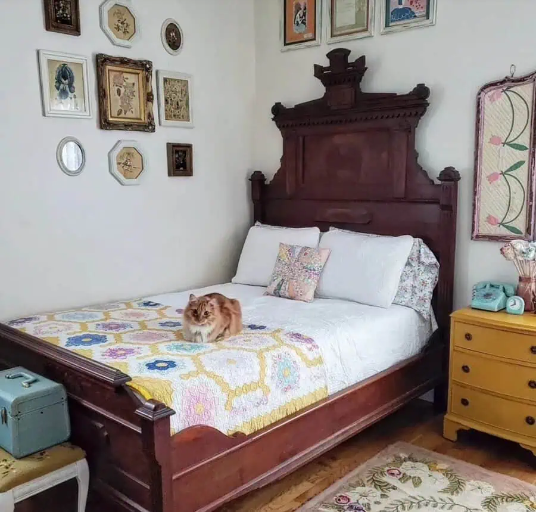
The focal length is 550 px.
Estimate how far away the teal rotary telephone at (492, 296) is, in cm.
271.3
